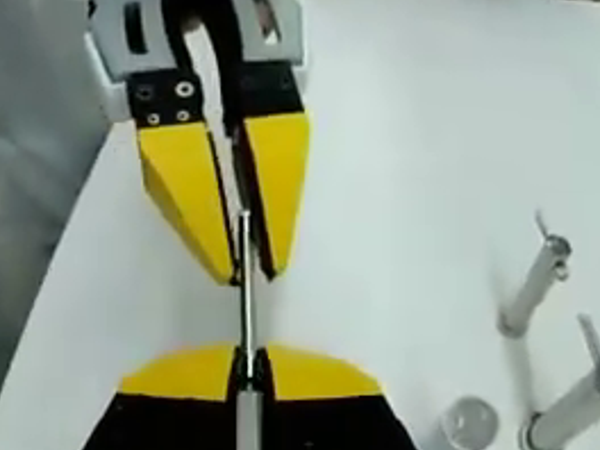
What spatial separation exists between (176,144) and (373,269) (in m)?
0.154

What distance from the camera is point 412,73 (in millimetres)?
393

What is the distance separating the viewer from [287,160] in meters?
0.140

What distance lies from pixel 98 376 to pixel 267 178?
0.470 ft

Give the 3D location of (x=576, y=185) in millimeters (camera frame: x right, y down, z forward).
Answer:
(195, -18, 297)

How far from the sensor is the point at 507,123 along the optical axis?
0.345 meters

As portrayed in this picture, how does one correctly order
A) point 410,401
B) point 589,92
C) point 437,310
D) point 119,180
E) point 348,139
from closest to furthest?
point 410,401
point 437,310
point 119,180
point 348,139
point 589,92

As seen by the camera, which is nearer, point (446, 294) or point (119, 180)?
point (446, 294)

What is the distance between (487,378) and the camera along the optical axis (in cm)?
21.2

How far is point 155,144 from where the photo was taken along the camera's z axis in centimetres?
13.3

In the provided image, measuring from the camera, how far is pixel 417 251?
0.266m

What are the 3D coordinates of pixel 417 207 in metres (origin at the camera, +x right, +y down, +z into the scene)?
(0.071, -0.009, 0.288)

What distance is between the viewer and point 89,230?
0.273 metres

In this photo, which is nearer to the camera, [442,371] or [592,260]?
[442,371]

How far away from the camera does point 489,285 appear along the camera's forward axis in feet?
0.813

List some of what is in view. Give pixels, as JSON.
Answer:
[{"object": "cotter pin", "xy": [244, 289]}]

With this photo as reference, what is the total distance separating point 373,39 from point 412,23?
0.062 m

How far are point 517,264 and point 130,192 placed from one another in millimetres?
241
